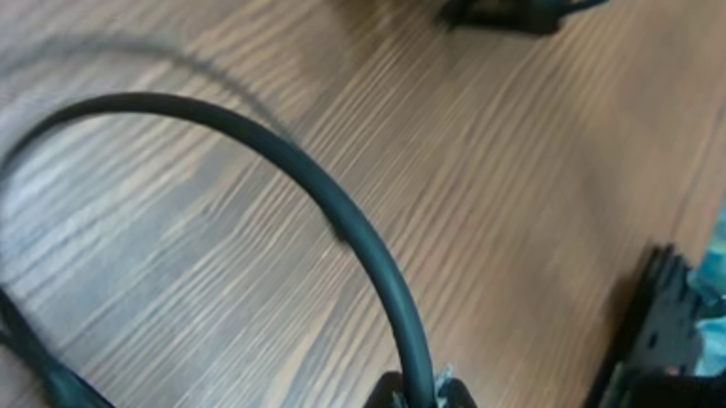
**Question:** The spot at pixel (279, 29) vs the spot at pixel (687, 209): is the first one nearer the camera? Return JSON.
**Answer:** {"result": true}

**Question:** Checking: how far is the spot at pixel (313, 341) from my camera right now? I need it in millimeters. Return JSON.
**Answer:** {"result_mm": 359}

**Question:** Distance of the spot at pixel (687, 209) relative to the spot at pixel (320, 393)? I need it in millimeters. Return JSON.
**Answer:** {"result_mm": 396}

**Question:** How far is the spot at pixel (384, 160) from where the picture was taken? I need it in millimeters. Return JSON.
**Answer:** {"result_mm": 403}

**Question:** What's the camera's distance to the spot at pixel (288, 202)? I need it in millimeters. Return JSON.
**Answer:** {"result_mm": 367}

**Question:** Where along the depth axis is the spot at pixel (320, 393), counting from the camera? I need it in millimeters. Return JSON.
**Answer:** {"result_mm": 355}

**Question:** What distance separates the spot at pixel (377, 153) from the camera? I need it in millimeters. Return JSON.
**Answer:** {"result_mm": 401}

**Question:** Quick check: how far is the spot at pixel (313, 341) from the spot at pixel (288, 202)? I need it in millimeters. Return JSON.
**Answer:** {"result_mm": 82}

